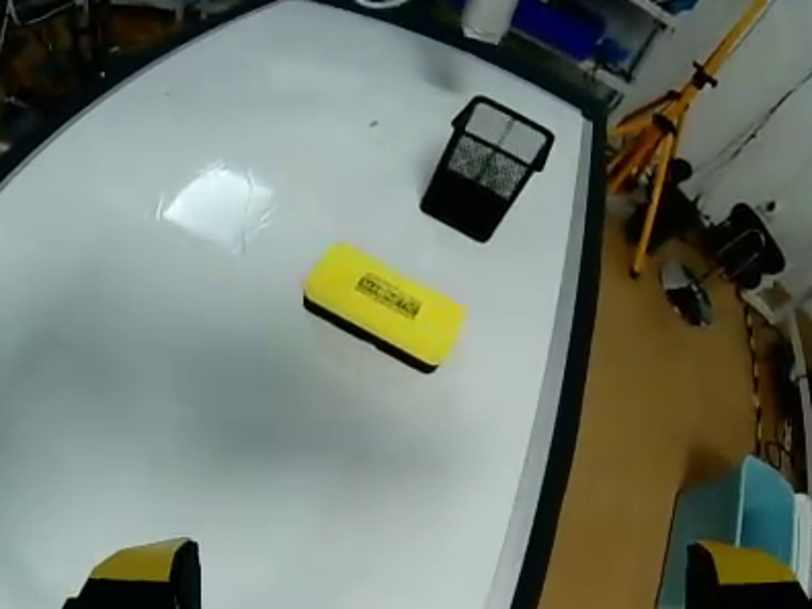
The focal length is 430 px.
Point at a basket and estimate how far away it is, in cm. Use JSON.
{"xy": [495, 152], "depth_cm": 30.1}
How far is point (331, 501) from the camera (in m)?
0.248
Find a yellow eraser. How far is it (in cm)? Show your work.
Position in the image: (357, 292)
Endpoints: (314, 270), (452, 343)
Size in pixels = √((452 − 314)² + (343 − 270)²) = 156 px
True size ≈ 11.0 cm
Depth = focal length × true size / size in pixels = 430 × 11.0 / 156 = 30.3 cm
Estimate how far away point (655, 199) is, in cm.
155.0
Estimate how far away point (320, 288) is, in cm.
28.7
